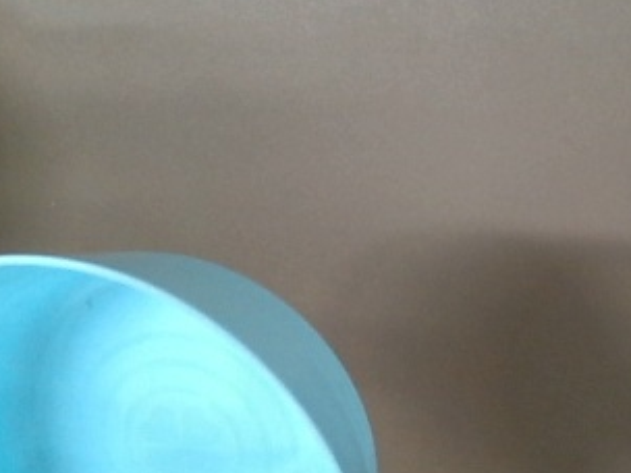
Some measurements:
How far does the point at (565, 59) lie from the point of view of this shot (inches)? 10.5
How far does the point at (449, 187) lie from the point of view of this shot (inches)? 11.6
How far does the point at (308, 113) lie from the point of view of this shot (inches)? 12.4
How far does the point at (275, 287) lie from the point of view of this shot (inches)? 13.3
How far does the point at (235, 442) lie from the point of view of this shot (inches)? 7.6
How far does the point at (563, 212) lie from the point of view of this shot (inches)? 10.9
